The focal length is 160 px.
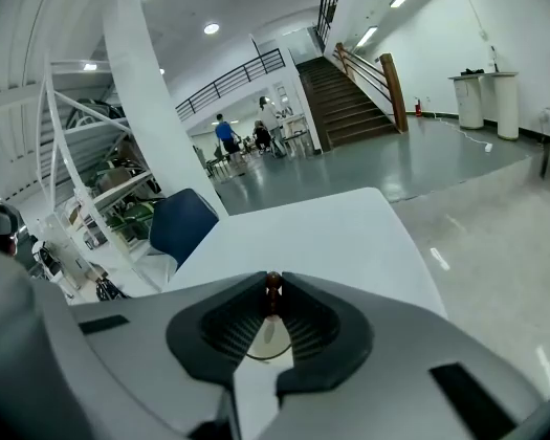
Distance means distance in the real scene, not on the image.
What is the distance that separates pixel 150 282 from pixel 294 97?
15.241ft

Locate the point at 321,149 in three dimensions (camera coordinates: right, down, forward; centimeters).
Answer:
(76.5, -115.5, 238.1)

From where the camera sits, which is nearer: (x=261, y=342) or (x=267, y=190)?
(x=261, y=342)

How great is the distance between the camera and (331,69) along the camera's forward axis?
340.8 centimetres

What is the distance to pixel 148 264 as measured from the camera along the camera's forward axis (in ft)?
5.46

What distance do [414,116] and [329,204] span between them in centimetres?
428.3

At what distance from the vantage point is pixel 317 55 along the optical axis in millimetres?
4163

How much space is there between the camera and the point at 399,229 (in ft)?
0.93

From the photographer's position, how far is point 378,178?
119.6 centimetres

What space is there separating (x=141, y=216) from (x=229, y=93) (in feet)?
21.44

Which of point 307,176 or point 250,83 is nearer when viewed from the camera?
point 307,176

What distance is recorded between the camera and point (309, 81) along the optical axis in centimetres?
180.6

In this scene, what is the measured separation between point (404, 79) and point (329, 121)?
2490mm

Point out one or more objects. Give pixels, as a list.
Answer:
- spoon (271, 292)

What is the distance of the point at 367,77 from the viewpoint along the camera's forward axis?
2.34 meters

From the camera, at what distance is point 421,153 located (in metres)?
1.19

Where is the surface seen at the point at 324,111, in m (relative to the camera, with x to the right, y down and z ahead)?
(1.066, -2.304, 2.827)

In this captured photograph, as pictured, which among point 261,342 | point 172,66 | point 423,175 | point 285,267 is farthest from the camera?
point 172,66
